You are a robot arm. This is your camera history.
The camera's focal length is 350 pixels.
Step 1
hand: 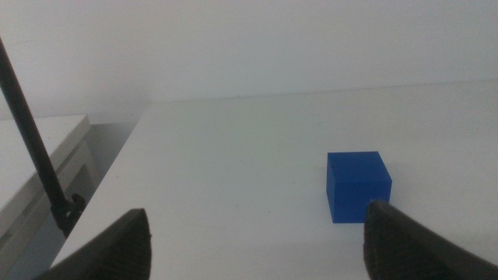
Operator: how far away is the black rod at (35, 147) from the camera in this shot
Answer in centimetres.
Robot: The depth is 42 cm.
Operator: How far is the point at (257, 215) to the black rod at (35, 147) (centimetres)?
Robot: roughly 28 cm
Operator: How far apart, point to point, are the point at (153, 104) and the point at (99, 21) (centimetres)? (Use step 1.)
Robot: Straight line: 16 cm.
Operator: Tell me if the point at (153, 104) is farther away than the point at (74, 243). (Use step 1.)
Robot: Yes.
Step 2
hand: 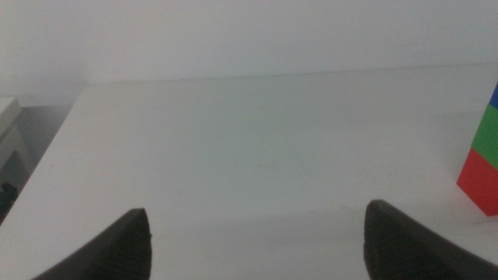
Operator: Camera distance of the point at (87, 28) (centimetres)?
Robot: Maybe 56 cm.
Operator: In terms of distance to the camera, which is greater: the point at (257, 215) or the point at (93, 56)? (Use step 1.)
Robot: Looks like the point at (93, 56).
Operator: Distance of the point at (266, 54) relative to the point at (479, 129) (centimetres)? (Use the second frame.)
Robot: Close to 37 cm.
